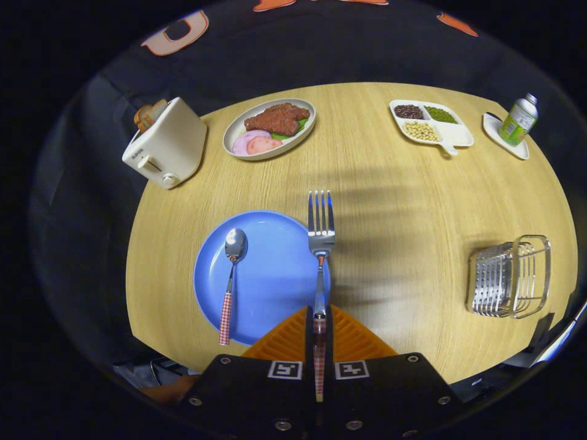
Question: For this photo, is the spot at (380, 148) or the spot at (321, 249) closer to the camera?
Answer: the spot at (321, 249)

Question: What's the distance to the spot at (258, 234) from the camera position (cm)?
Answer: 29.3cm

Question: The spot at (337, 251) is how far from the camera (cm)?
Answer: 25.7cm

